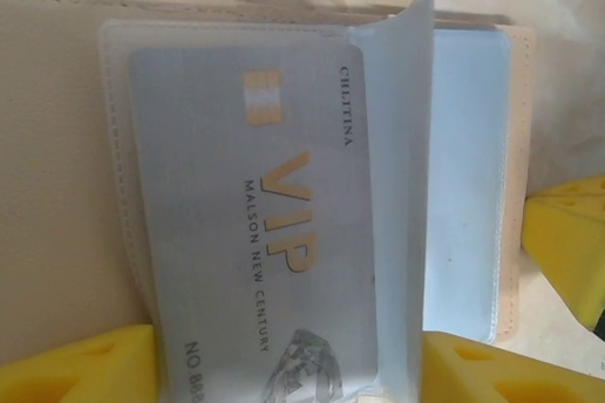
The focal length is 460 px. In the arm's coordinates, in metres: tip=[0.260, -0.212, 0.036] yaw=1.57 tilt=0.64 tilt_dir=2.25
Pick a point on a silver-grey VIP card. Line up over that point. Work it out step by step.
Silver-grey VIP card: pixel (257, 251)
Going straight down, the gripper lands at: (275, 342)
Offset right in the picture: about -0.004 m
Offset up in the picture: about 0.020 m
Picture right, in the arm's axes = (cos(yaw), sin(yaw)) = (cos(1.57), sin(1.57)) = (0.001, 1.000)
Picture up, in the arm's axes = (-sin(yaw), cos(yaw)) = (-1.000, 0.001)
Move = offset right * picture right + offset up * picture up = -0.004 * (0.001, 1.000) + 0.020 * (-1.000, 0.001) = (-0.020, -0.004) m
Goal = tip + move = (0.260, -0.212) + (-0.020, -0.004) = (0.240, -0.216) m
Length of the move = sqrt((-0.020)^2 + (-0.004)^2) = 0.02040 m
Lined up before moving (within 0.02 m)? 0.02040 >= 0.02, so no
